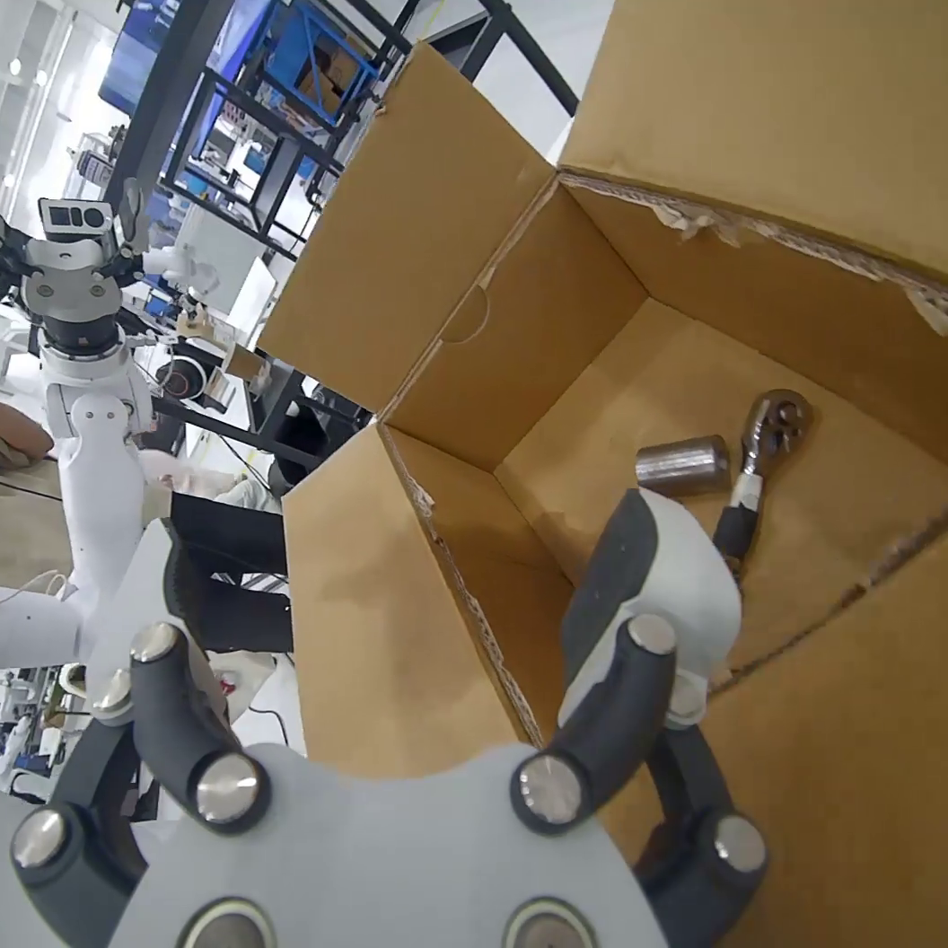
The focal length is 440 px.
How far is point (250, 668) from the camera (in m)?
1.311
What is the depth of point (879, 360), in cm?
19.0
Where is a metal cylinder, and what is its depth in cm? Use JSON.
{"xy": [697, 465], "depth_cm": 29.2}
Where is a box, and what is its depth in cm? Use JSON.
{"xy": [537, 324], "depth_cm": 37.5}
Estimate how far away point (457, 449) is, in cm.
43.8
